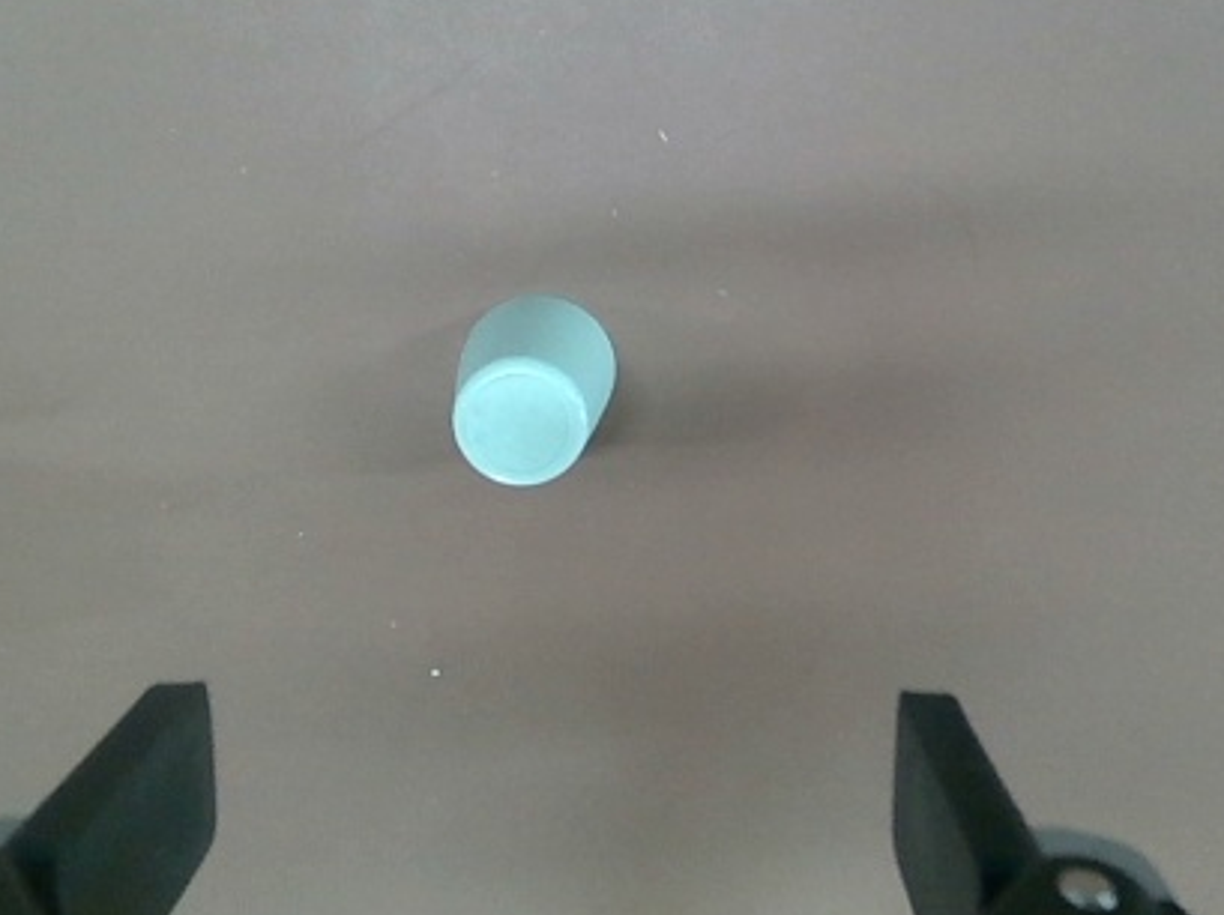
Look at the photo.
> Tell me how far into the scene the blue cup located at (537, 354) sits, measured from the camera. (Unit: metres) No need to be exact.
Looks like 0.49 m.
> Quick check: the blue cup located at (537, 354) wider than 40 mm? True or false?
True
